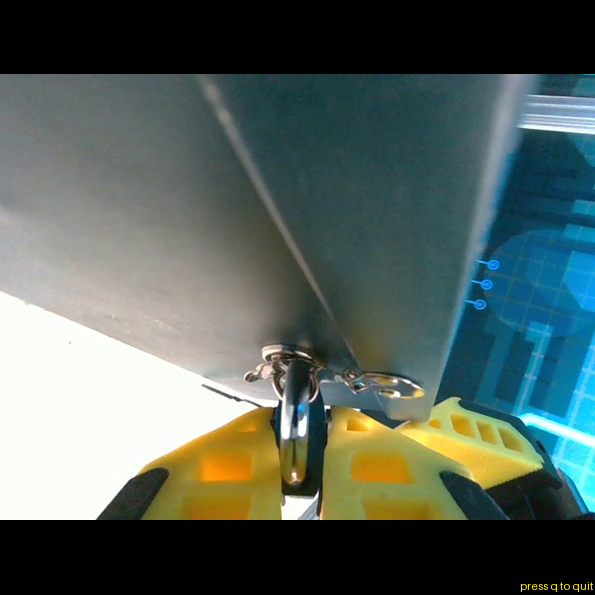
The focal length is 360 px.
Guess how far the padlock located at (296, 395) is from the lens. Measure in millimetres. 73
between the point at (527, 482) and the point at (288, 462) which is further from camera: point at (527, 482)
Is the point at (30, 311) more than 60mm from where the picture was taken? Yes
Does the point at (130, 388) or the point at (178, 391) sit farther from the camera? point at (178, 391)
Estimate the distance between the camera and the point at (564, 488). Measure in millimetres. 162
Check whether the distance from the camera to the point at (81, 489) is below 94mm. No
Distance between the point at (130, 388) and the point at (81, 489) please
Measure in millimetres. 42
